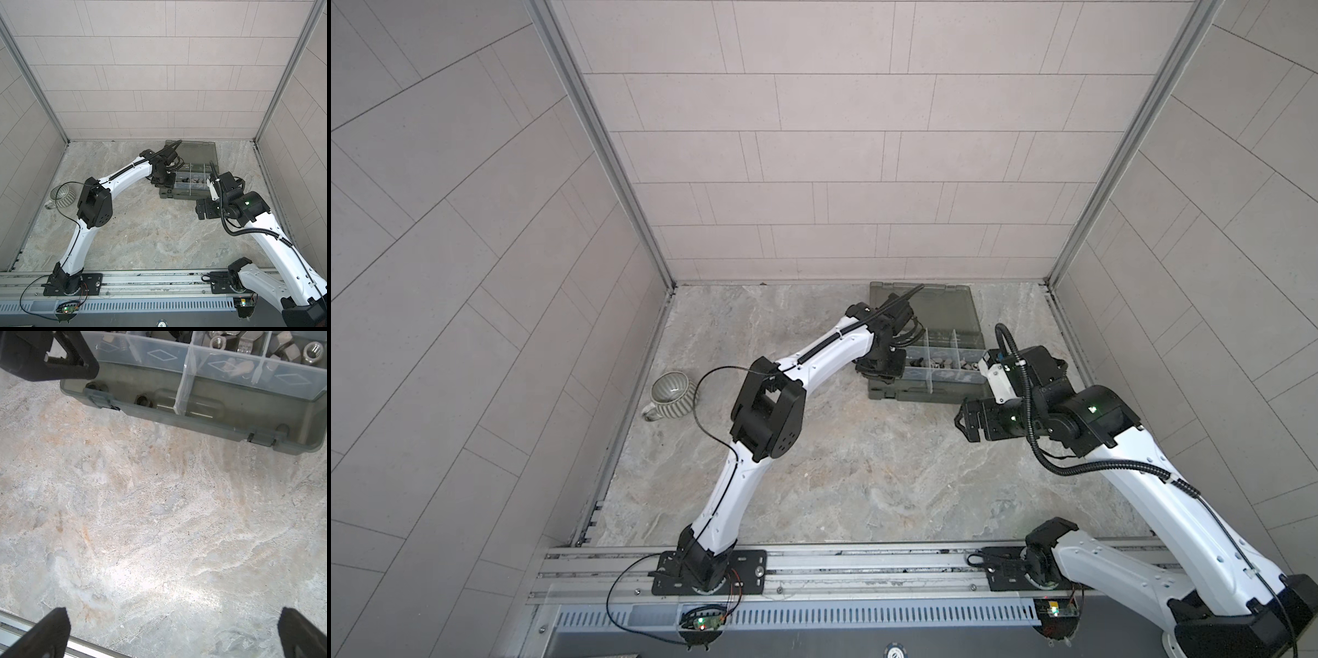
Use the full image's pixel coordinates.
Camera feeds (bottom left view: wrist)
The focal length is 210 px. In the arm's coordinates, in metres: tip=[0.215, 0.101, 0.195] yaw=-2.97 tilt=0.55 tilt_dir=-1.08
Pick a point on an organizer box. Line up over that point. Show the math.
Organizer box: pixel (308, 433)
Spot straight below the gripper: (198, 547)
Error right in the picture: about 0.126 m
Error up in the picture: about 0.124 m
Picture right, in the arm's axes = (cos(yaw), sin(yaw)) = (cos(-2.97), sin(-2.97)) = (-0.985, -0.171)
Picture up, in the arm's axes = (-sin(yaw), cos(yaw)) = (0.171, -0.985)
Move = error right * picture right + error up * picture up = 0.126 * (-0.985, -0.171) + 0.124 * (0.171, -0.985) = (-0.103, -0.144) m
Target = tip + move = (0.215, 0.101) + (-0.103, -0.144) = (0.112, -0.043) m
Distance to move = sqrt((-0.103)^2 + (-0.144)^2) = 0.177 m
Lined up already (within 0.02 m)? 0.177 >= 0.02, so no
